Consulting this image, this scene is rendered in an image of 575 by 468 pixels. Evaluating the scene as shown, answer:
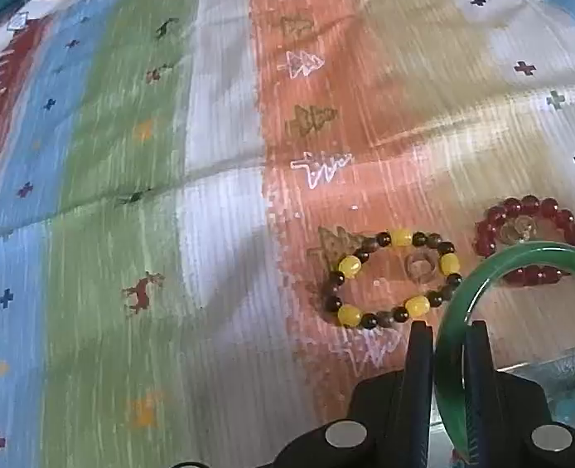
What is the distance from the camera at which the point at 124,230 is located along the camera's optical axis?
363 millimetres

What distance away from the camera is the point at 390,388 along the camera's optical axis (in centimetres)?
9.4

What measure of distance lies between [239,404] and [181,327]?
0.065 metres

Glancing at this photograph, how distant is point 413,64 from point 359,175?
0.442 feet

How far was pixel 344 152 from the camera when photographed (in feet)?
1.199

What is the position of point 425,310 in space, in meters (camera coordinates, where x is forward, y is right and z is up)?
(0.290, 0.080, -0.046)

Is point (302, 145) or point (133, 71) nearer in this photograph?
point (302, 145)

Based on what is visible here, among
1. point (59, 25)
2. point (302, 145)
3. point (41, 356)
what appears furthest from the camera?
point (59, 25)

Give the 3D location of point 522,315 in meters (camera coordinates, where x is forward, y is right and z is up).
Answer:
(0.276, 0.137, -0.050)

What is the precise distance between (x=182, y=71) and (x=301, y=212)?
21.4cm

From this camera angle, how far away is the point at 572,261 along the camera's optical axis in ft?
0.397

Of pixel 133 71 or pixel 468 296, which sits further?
pixel 133 71

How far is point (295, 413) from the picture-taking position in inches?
10.46

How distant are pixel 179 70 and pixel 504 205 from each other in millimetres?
326

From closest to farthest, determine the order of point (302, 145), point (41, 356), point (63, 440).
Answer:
1. point (63, 440)
2. point (41, 356)
3. point (302, 145)

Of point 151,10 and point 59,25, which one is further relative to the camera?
point 59,25

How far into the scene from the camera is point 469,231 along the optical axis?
1.043ft

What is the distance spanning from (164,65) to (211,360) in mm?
309

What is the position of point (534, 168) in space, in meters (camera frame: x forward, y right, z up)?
(0.332, 0.176, 0.048)

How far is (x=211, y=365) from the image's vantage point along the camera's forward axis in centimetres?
29.3

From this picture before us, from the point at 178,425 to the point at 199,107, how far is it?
265mm

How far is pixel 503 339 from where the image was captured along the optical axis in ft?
0.893

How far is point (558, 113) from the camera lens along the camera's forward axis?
346 mm
